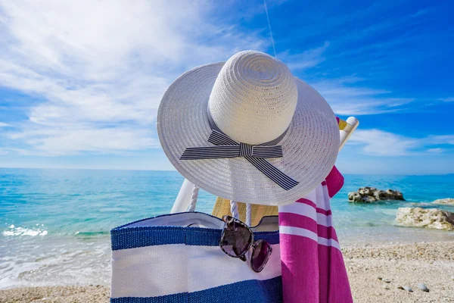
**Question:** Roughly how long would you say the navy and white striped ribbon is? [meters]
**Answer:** 0.24

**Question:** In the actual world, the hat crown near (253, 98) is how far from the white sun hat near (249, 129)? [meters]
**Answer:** 0.06

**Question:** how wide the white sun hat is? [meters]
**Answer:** 0.37

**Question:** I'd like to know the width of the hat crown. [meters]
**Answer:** 0.18

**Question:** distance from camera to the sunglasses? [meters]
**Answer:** 0.68

